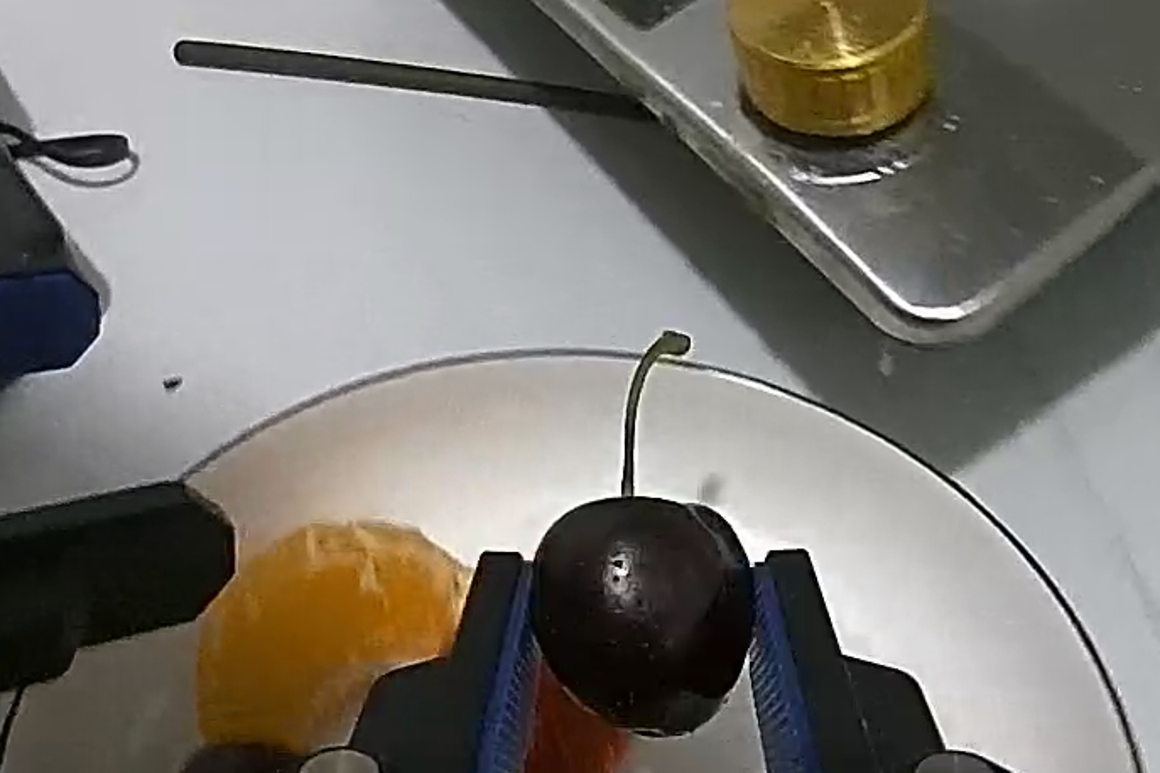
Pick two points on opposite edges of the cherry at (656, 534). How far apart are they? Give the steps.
Physical size ≈ 2.1 cm
Opposite edges: (546, 534), (735, 534)
Apparent size = 735 - 546 = 189 px
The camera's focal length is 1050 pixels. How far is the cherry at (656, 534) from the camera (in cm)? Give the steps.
Depth = focal length · physical size / apparent size = 1050 · 2.1 / 189 = 11.7 cm
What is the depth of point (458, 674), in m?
0.096
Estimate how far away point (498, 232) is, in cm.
27.4
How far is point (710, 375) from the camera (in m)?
0.196
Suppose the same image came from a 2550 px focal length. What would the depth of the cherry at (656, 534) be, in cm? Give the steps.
Depth = focal length · physical size / apparent size = 2550 · 2.1 / 189 = 28.3 cm
